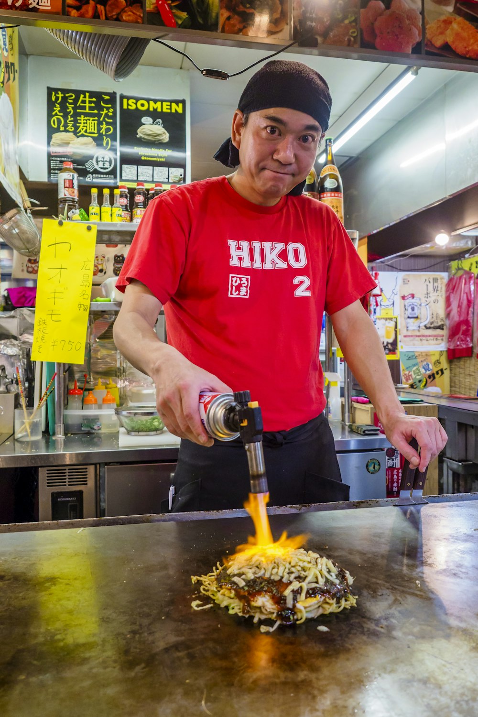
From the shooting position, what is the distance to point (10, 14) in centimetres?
159

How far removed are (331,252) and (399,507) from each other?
857 millimetres

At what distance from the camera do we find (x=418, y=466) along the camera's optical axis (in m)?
1.39

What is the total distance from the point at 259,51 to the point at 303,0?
92.0 inches

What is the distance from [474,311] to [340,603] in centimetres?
712

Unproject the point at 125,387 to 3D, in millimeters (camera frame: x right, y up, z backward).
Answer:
(-717, -186, -3340)

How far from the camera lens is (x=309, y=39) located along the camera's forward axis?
176 cm

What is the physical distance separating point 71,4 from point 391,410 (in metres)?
1.57

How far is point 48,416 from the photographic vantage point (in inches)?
117

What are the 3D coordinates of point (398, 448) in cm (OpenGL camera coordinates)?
(42, -24, -140)

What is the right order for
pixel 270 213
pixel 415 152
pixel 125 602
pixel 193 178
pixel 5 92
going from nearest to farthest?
pixel 125 602 < pixel 270 213 < pixel 5 92 < pixel 415 152 < pixel 193 178

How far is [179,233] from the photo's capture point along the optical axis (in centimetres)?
157

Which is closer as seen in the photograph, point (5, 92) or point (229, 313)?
point (229, 313)

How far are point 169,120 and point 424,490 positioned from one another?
133 inches

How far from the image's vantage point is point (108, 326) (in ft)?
11.3

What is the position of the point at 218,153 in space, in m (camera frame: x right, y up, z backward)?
(-0.07, 0.69, -1.78)

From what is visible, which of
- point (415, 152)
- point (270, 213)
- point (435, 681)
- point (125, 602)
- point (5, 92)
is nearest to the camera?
point (435, 681)

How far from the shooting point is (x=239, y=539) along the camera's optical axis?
1.28 meters

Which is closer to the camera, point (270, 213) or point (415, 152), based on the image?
point (270, 213)

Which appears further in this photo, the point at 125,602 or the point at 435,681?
the point at 125,602

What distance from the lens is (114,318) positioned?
11.3 ft

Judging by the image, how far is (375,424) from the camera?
313 centimetres

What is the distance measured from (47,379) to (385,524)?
2.20 metres
